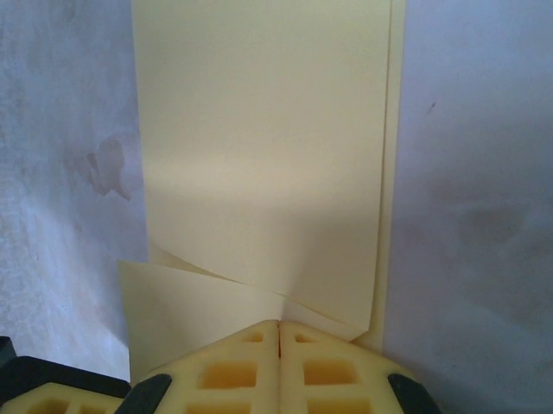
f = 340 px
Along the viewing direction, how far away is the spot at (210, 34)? Somewhere near 98 millimetres.
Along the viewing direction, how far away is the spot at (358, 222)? Somewhere near 74 millimetres.
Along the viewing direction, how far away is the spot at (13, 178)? Somewhere near 274 millimetres.
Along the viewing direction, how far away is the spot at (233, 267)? Somewhere near 104 millimetres.
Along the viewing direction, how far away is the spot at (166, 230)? Somewhere near 127 millimetres.
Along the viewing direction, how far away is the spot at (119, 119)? Somewhere near 141 millimetres.
